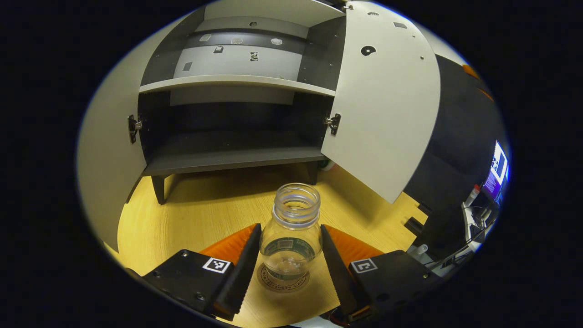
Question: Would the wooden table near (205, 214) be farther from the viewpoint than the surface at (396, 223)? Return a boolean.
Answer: false

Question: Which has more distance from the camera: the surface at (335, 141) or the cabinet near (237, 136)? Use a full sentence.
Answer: Of the pair the cabinet near (237, 136) and the surface at (335, 141), the one farther out is the cabinet near (237, 136).

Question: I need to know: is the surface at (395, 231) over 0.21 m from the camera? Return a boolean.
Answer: true

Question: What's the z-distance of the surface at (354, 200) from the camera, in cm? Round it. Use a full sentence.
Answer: The surface at (354, 200) appears at a camera distance of 39 cm.

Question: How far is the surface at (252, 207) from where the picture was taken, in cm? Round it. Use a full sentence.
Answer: The camera sees the surface at (252, 207) at a depth of 32 cm.

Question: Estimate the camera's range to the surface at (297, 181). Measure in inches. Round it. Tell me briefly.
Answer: The surface at (297, 181) sits 17 in from the camera.

